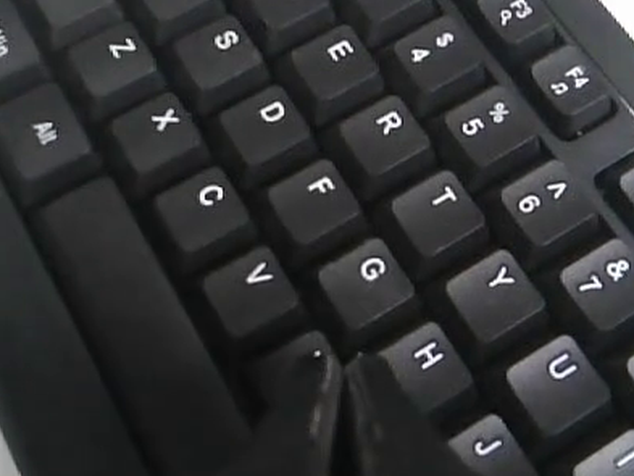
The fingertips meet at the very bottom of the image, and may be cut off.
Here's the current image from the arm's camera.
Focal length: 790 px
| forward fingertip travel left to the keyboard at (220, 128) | 0.05 metres |
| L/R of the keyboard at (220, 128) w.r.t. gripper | Left |
